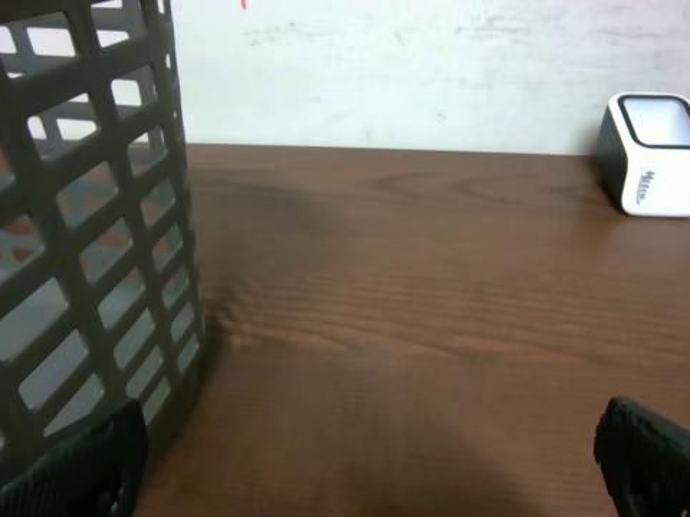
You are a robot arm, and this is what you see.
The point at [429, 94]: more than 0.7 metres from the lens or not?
no

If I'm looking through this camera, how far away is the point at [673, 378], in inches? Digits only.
11.3

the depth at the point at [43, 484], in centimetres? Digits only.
7.2

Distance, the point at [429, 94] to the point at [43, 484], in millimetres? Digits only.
560

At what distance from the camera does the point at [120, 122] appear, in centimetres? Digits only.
16.4

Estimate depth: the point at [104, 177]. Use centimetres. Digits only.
16.9

